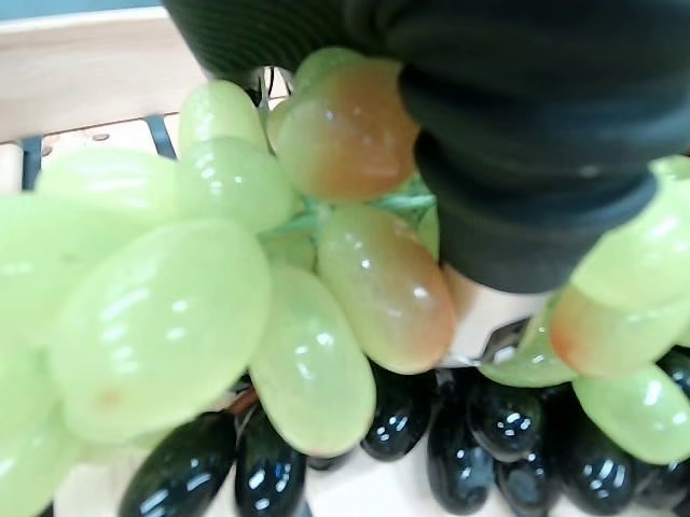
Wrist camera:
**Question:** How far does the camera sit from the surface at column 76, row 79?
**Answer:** Approximately 7.6 inches.

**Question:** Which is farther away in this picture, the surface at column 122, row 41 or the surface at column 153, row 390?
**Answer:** The surface at column 122, row 41.

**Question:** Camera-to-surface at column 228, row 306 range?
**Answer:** Approximately 2.9 inches.

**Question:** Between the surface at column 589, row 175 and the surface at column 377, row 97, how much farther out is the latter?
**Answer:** Approximately 0.8 inches.

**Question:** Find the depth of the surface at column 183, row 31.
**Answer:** Approximately 3.1 inches.

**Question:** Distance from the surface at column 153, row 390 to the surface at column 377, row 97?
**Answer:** Approximately 2.9 inches.

